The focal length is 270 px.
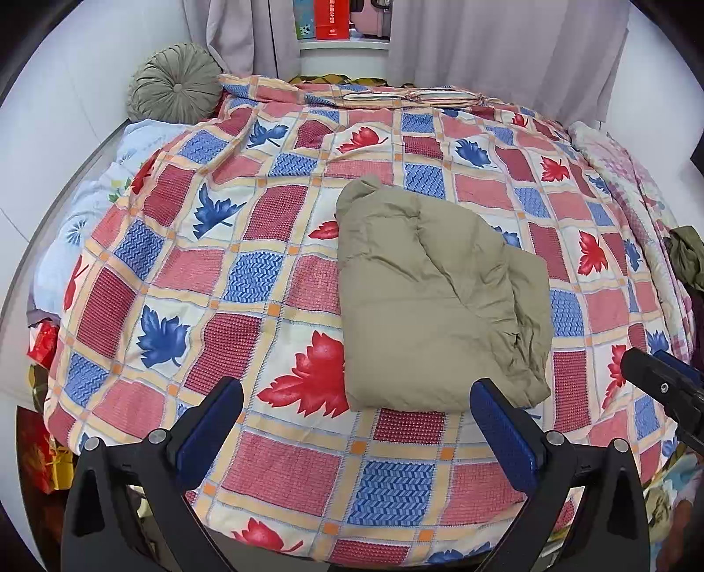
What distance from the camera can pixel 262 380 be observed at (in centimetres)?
35.6

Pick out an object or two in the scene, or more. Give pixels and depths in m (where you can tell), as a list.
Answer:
- round olive cushion (175, 83)
- patchwork bedspread (247, 281): 0.431 m
- khaki padded jacket (435, 299): 0.309 m

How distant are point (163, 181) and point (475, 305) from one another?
64.1 cm

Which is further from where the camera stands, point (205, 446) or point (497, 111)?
point (497, 111)

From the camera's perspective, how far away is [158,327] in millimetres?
386

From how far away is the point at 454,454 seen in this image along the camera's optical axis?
0.313 metres

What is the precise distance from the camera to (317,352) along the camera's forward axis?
384mm

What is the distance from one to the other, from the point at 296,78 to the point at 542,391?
1308 millimetres

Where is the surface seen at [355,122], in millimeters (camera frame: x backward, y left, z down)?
(-625, -2, -483)

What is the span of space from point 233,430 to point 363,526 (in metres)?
0.218

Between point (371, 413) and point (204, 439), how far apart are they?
0.982 ft

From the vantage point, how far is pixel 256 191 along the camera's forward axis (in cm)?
51.4

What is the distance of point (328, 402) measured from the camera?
0.354m

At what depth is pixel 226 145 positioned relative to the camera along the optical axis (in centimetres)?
52.2

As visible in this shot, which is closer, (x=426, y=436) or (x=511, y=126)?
(x=426, y=436)

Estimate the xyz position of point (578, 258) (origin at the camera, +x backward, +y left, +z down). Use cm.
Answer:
(-46.8, -52.4, -9.8)

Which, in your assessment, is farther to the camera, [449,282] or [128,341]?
[128,341]

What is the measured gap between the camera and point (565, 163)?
0.583 meters
